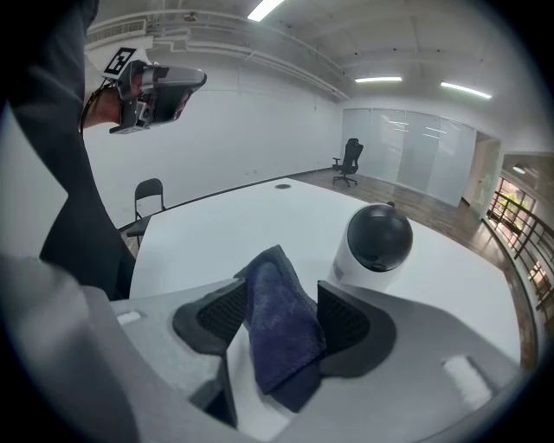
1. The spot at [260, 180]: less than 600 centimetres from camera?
Yes
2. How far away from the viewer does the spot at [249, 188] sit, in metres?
Roughly 0.521 metres
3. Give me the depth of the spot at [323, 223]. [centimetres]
Roughly 29.4 centimetres
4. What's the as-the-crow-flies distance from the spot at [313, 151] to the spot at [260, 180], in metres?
Roughly 1.999 metres
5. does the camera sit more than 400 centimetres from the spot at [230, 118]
No
